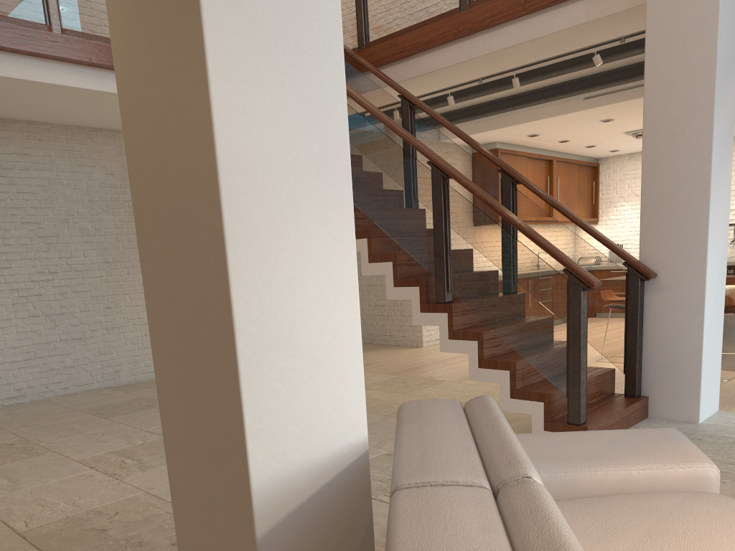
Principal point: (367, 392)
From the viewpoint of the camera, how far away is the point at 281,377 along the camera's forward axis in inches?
65.6

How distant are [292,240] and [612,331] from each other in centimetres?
358

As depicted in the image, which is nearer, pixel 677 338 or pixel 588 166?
pixel 677 338

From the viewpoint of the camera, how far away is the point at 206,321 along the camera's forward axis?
163cm

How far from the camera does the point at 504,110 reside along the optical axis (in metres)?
7.43

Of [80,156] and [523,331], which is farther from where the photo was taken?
[80,156]

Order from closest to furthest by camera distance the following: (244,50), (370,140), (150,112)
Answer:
(244,50) < (150,112) < (370,140)

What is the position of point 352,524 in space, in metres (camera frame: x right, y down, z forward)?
(-0.05, 0.41, 1.92)

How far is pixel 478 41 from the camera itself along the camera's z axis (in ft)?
17.1

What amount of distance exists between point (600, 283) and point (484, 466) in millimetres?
2522

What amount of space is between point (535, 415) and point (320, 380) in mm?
2666

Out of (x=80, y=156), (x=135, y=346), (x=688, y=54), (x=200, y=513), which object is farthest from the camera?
(x=135, y=346)

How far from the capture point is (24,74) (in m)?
5.09

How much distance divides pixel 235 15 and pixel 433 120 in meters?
7.30

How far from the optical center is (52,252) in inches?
263

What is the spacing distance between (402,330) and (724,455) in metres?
5.79

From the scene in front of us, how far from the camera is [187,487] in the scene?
73.6 inches

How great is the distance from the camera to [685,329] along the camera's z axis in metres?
4.32

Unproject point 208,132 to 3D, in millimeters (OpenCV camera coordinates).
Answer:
(-372, -608, 1465)

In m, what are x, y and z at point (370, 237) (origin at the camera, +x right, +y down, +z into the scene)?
(0.02, -1.19, 4.83)

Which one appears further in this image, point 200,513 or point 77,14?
point 77,14

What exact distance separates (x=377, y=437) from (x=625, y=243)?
8638 millimetres

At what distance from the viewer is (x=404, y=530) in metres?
1.21
